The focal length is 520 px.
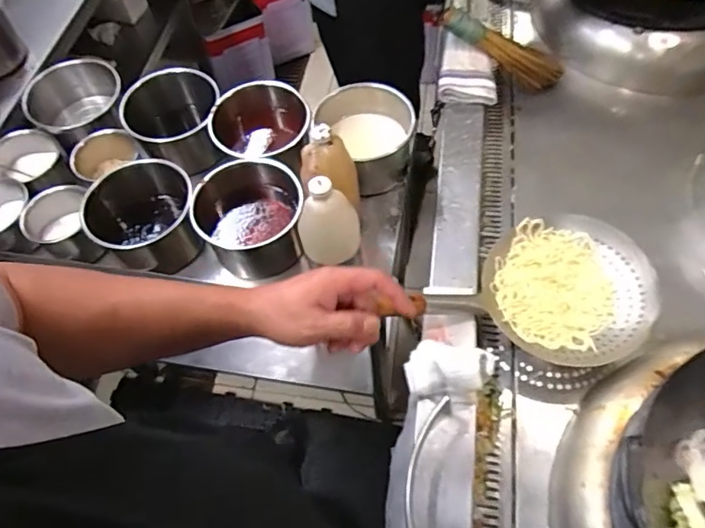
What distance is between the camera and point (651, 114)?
1.135 meters

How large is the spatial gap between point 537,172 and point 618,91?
0.318 metres

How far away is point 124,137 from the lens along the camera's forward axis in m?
0.966

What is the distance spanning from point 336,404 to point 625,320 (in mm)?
929

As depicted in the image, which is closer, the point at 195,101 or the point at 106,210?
the point at 106,210

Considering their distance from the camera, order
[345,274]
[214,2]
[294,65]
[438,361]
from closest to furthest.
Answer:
[345,274]
[438,361]
[214,2]
[294,65]

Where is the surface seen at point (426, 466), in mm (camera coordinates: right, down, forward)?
(100, 274, 706)

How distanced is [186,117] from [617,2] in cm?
92.6

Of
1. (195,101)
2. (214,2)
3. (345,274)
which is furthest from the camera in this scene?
(214,2)

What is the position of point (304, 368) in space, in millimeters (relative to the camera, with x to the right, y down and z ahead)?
(-130, 282, 1402)

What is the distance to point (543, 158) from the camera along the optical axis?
109.5 cm

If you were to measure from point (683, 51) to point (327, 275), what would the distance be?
1043 millimetres

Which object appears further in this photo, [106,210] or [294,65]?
[294,65]

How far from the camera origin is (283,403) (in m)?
1.547

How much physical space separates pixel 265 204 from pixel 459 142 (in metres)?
0.394

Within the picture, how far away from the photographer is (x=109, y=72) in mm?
1001

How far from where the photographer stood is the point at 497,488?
75.9 cm

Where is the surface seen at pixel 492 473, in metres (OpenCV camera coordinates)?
(0.206, 0.308, 0.765)

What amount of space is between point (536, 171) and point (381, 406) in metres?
0.835

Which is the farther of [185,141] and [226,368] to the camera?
[226,368]

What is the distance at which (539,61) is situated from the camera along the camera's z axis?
1132 millimetres

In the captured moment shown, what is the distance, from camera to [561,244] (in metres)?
0.871

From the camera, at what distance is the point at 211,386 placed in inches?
60.77
